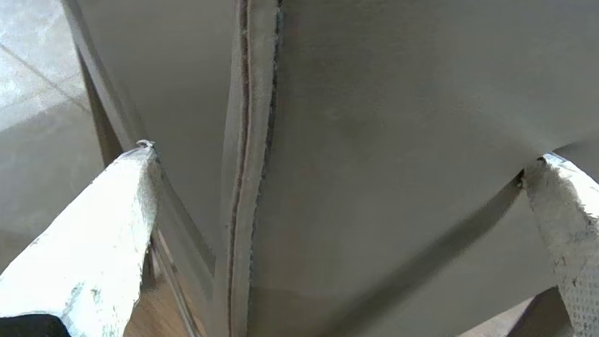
In this image, the depth of point x=164, y=50 is roughly 14 inches.
The estimated depth of point x=7, y=81 from the camera is 49 inches.
Between point x=209, y=12 and point x=37, y=160, the object deeper in the scene is point x=37, y=160.
The distance from the camera to point x=12, y=19 is 58 inches.
The depth of point x=37, y=115 is 45 inches.
